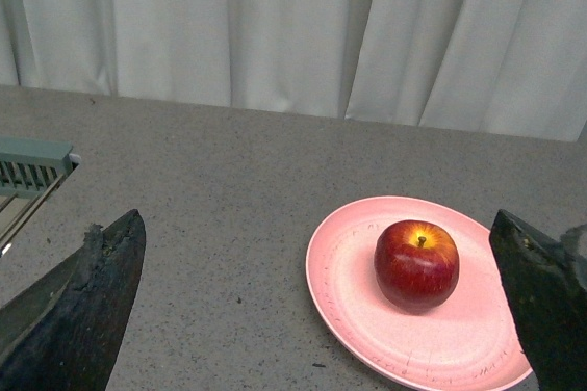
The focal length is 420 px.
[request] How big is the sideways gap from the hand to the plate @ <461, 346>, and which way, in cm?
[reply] 15.9 cm to the right.
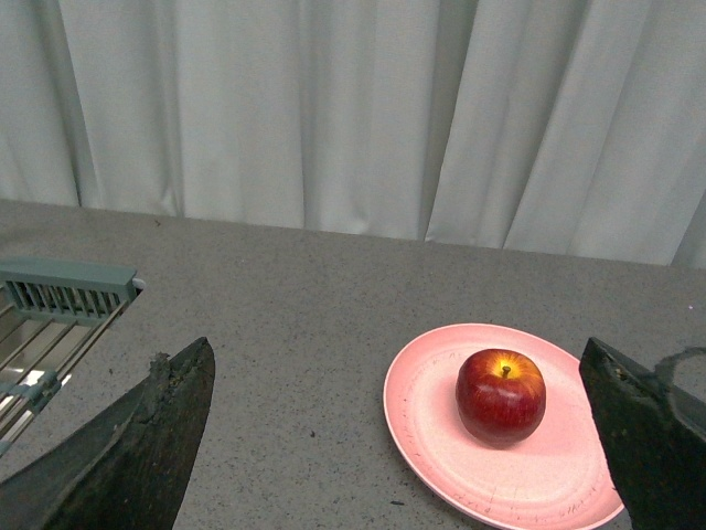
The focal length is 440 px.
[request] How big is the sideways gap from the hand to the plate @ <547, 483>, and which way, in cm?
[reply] 15.8 cm to the right.
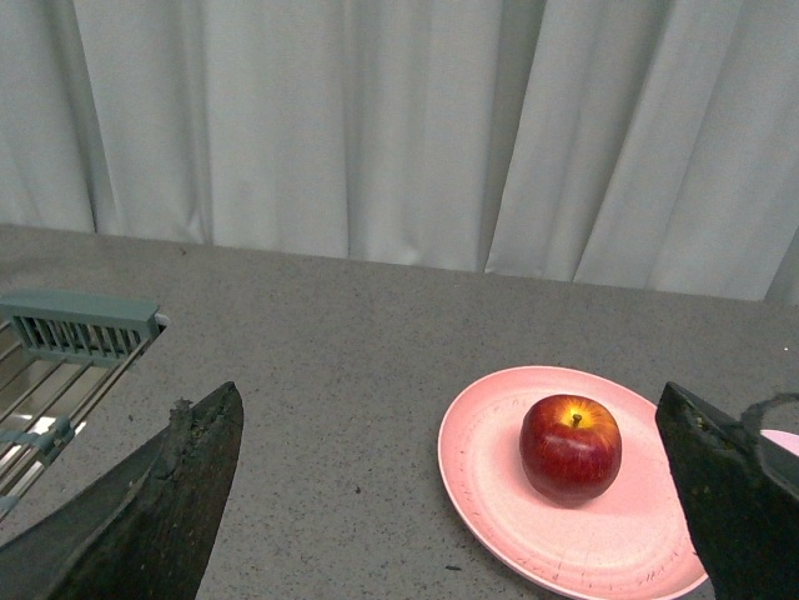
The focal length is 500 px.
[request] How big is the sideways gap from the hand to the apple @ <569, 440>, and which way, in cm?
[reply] 11.7 cm to the right.
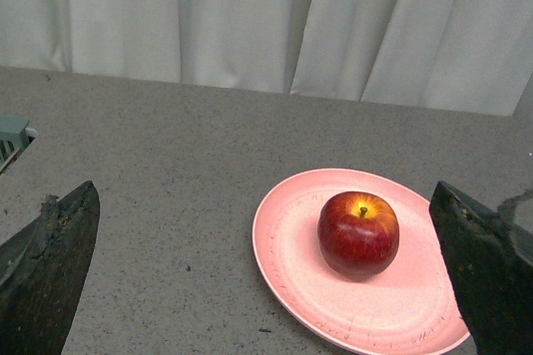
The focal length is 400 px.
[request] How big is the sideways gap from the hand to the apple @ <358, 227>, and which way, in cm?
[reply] 11.5 cm to the right.
